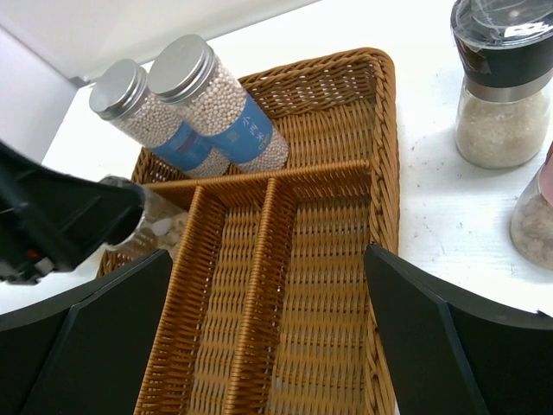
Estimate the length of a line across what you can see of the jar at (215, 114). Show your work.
Real size ≈ 5.4 cm
Endpoints: (198, 132), (243, 88)
Size in pixels = sqrt((243 - 198)^2 + (132 - 88)^2) = 63 px
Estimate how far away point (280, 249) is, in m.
0.303
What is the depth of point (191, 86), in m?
0.252
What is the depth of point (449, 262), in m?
0.261
